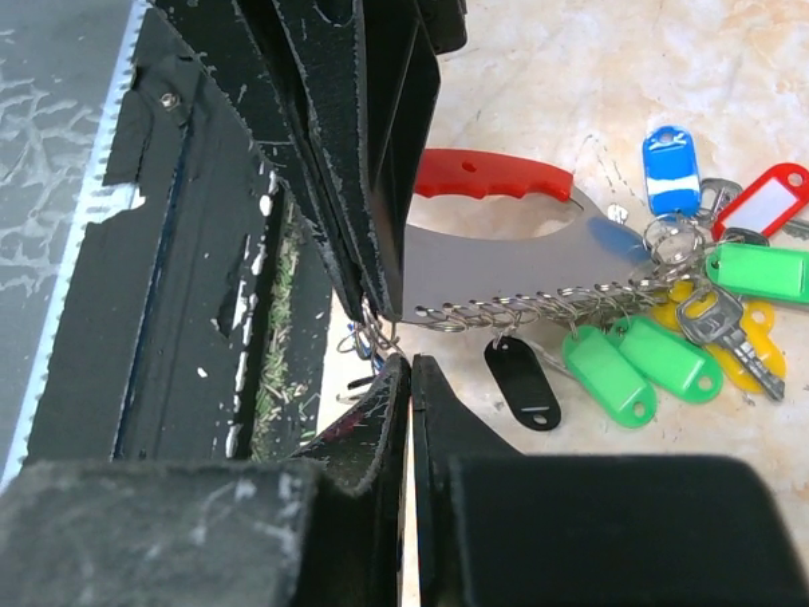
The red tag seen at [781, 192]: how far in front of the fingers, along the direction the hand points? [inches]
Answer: 4in more.
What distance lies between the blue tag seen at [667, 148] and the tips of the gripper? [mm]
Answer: Roughly 166mm.
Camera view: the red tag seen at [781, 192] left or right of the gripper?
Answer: Right, judging by the image.
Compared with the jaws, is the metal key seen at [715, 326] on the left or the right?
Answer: Looks like right.
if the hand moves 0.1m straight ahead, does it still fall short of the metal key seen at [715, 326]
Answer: No
